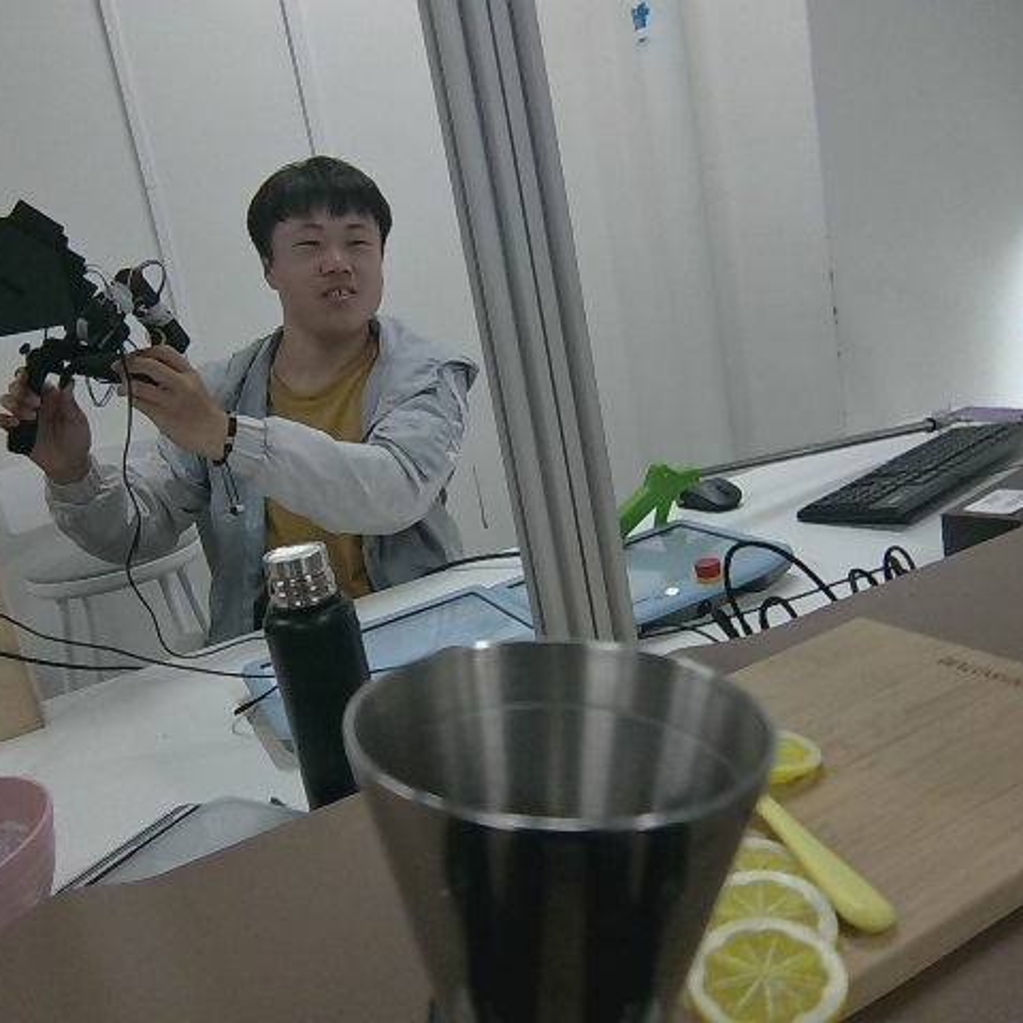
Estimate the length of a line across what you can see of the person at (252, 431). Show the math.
Actual size ≈ 57.2 cm
Edges: (72, 538), (419, 333)
Apparent size = √((419 − 72)² + (538 − 333)²) = 403 px
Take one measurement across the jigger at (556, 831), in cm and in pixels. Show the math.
Actual size ≈ 5.9 cm
Edges: (376, 831), (744, 831)
Apparent size = 744 − 376 = 368 px
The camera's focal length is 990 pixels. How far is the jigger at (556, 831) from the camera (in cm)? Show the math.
Depth = focal length × actual size / apparent size = 990 × 5.9 / 368 = 15.9 cm
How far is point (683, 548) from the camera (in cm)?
120.7
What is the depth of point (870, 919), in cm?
39.2
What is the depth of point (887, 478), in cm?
132.6
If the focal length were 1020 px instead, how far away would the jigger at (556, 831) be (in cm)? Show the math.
Depth = focal length × actual size / apparent size = 1020 × 5.9 / 368 = 16.4 cm
